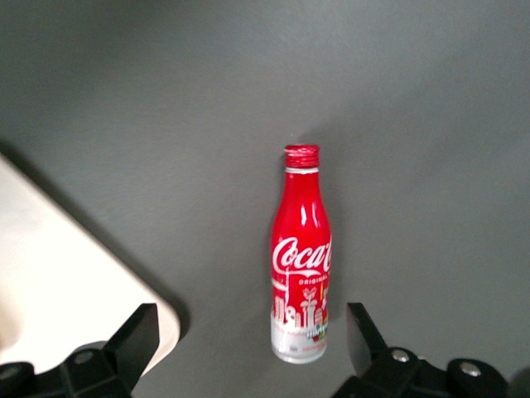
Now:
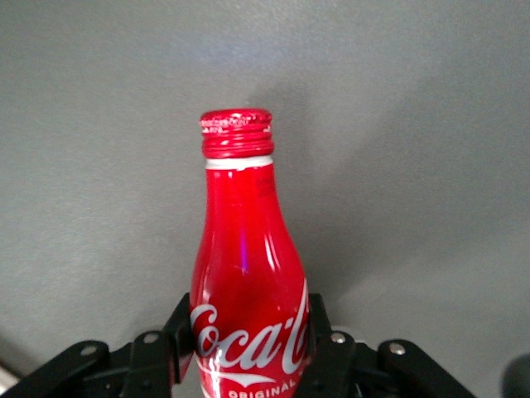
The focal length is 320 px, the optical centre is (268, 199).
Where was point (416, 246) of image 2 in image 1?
[379, 221]
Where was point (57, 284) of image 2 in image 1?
[173, 231]
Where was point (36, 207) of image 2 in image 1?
[167, 186]
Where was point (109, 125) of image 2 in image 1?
[215, 144]
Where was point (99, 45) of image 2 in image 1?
[215, 101]
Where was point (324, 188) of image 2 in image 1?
[329, 185]
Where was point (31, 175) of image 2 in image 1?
[167, 168]
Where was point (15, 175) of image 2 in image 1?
[159, 167]
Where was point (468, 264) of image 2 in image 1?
[407, 233]
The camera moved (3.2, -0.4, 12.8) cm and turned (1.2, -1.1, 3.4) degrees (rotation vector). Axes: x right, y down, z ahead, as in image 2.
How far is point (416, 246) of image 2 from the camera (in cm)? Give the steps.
Same point in image 1: (379, 221)
Lens distortion: small
Without the rotation = (379, 221) rotated by (-1.2, 1.1, -3.4) degrees = (387, 221)
Disparity in x = 387 - 416 = -29 px
Pixels from centre = 387 - 268 = 119 px
Depth = (focal length × move right - pixels from centre × move ahead) / disparity = (320 × 3.2 - 119 × 12.8) / (-29) = (1024 - 1523.2) / (-29) = -499.2 / (-29) = 17.2 cm
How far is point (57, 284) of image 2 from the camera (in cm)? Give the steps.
Same point in image 1: (173, 231)
Lens distortion: small
Without the rotation = (173, 231) rotated by (-1.2, 1.1, -3.4) degrees = (182, 243)
Disparity in x = 182 - 57 = 125 px
Pixels from centre = 182 - 268 = -86 px
Depth = (focal length × move right - pixels from centre × move ahead) / disparity = (320 × 3.2 - (-86) × 12.8) / 125 = (1024 - (-1100.8)) / 125 = 2124.8 / 125 = 17.0 cm
